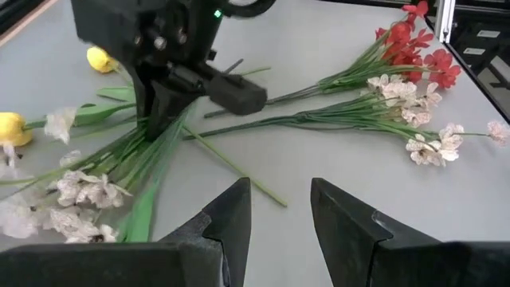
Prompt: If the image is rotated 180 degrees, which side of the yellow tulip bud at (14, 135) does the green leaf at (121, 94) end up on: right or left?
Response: Left.

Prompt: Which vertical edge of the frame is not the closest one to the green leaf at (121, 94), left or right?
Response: Right.

